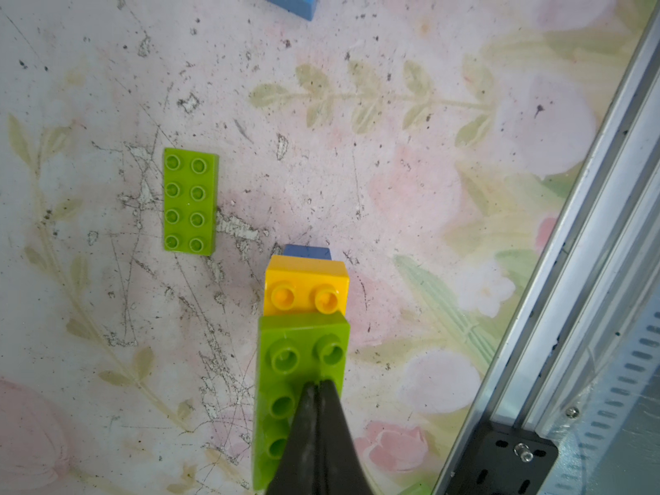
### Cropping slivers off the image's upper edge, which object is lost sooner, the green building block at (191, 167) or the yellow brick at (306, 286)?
the green building block

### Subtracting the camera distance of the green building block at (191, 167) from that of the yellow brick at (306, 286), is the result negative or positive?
negative

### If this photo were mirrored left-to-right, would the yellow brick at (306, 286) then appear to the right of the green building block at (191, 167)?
no

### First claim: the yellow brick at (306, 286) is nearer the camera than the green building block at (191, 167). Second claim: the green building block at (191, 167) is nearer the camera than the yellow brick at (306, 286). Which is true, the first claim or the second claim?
the first claim

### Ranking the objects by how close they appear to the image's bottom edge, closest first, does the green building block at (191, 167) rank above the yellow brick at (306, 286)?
no

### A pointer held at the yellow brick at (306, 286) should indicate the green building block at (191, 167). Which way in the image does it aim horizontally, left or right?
left

